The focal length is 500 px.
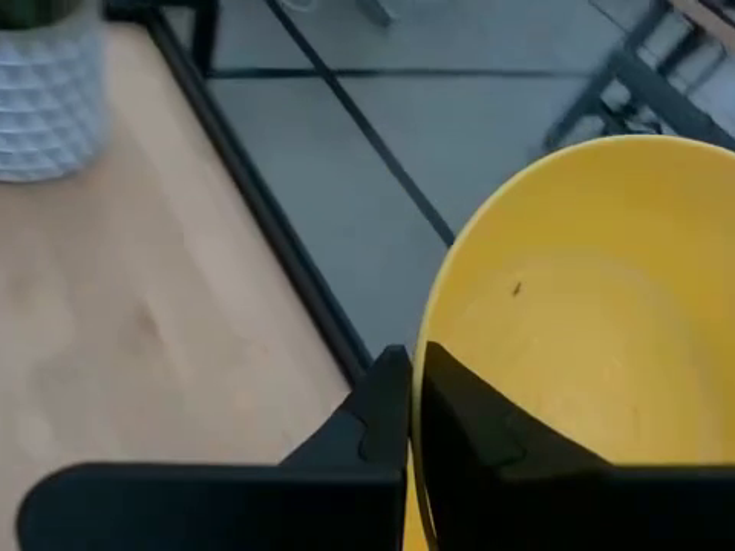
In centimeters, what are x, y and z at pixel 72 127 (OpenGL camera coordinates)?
(-22.0, 11.0, -36.2)

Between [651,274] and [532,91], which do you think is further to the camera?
[532,91]

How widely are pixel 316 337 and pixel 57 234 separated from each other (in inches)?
8.18

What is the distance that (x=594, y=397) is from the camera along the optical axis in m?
0.144

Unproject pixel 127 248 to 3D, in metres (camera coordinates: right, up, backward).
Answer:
(-0.185, 0.021, -0.376)

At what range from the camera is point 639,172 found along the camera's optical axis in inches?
5.03

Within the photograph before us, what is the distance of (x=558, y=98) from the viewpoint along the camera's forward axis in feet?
9.793

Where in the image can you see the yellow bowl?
[631, 306]

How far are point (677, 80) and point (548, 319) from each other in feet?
10.109

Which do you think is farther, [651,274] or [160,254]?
[160,254]

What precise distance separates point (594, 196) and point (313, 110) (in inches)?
79.76

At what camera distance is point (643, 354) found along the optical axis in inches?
5.77

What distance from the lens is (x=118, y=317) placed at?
343mm

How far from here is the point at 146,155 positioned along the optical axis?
1.441ft

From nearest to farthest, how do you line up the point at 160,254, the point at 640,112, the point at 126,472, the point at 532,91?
the point at 126,472 < the point at 160,254 < the point at 640,112 < the point at 532,91

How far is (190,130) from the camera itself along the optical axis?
18.81 inches

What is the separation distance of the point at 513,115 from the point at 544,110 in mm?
291

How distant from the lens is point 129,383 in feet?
1.049
